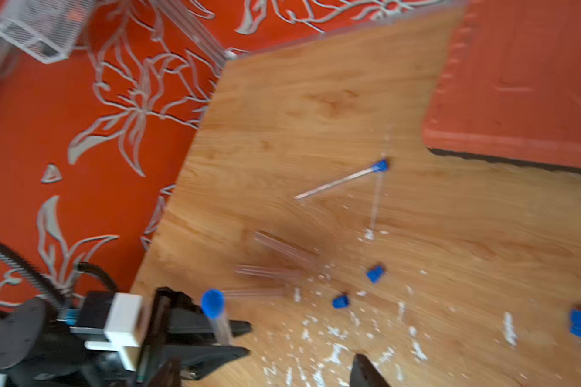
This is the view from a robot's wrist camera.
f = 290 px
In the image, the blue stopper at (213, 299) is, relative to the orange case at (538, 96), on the left.
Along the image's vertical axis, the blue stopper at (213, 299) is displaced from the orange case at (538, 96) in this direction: down.
